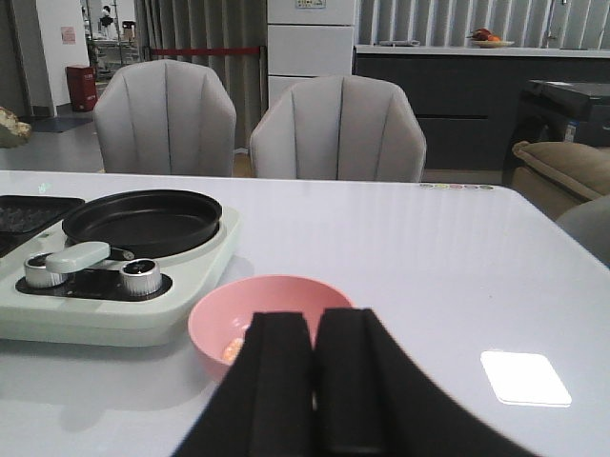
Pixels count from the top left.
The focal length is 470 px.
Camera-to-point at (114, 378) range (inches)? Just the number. 15.3
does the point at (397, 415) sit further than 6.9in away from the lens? no
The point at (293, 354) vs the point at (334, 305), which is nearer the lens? point at (293, 354)
